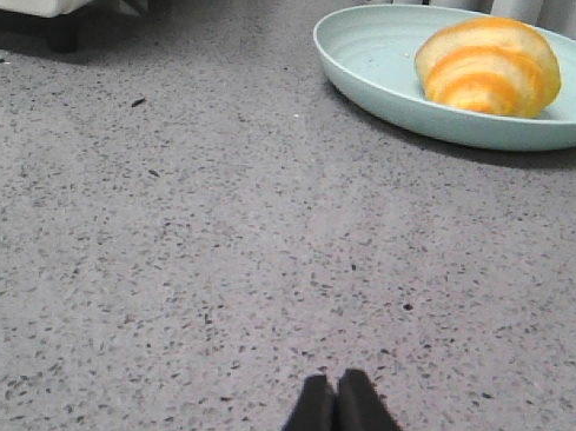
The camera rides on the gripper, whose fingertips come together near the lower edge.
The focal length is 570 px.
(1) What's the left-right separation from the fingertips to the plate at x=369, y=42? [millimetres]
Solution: 26 to the right
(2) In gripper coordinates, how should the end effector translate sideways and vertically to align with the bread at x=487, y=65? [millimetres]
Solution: 81 to the right; 59 up
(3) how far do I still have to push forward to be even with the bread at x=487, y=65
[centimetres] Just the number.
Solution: 22.3
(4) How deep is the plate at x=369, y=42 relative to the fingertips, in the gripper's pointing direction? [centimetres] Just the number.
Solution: 33.1
